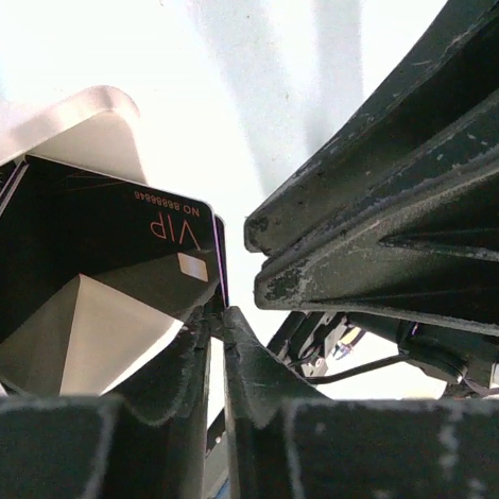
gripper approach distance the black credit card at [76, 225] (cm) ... 3
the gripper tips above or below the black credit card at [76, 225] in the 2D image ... below
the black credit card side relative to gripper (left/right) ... left
